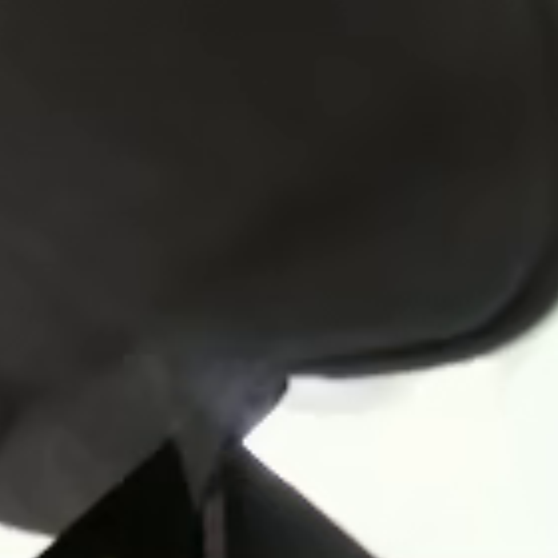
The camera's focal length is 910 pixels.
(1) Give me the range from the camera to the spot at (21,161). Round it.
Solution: From the look of it, the spot at (21,161) is 10 inches from the camera.
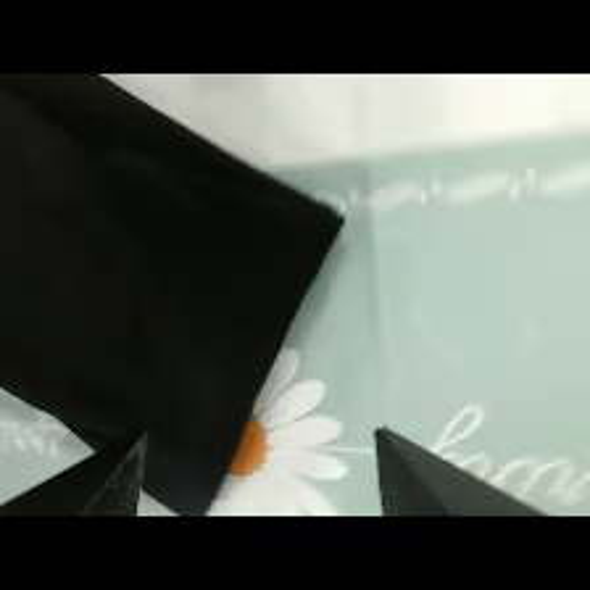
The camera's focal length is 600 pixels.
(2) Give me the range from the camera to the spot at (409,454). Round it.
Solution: From the look of it, the spot at (409,454) is 7 inches from the camera.
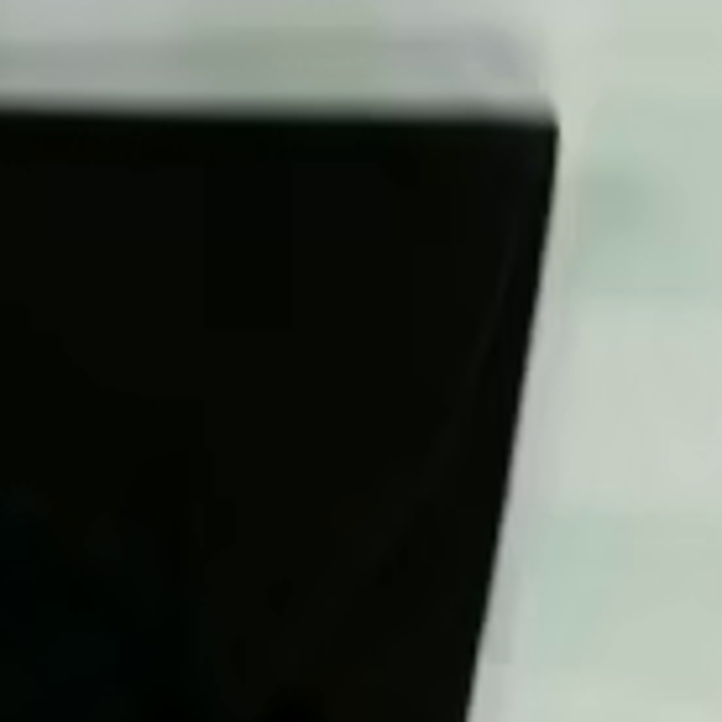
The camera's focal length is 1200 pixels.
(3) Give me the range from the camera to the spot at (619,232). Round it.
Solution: From the look of it, the spot at (619,232) is 9 inches from the camera.
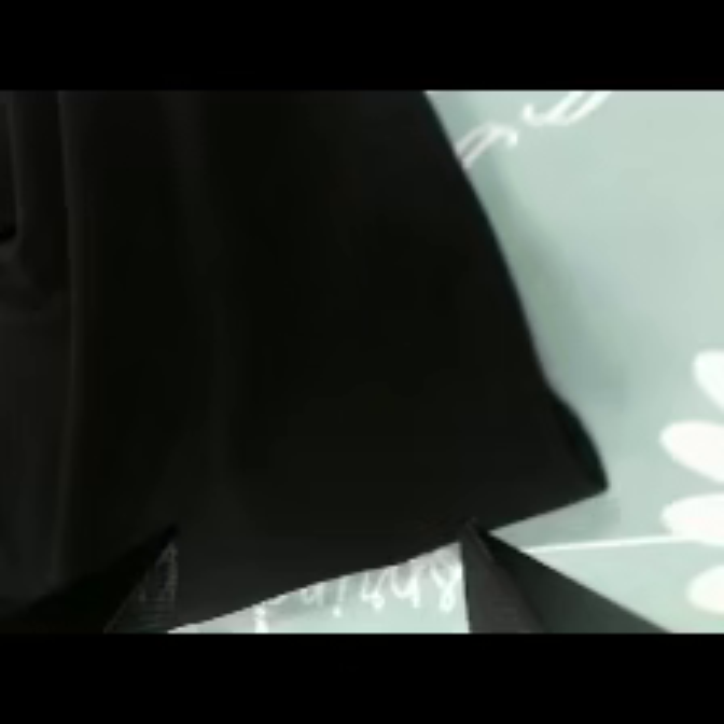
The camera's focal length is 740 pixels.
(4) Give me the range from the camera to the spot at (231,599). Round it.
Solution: From the look of it, the spot at (231,599) is 12 inches from the camera.
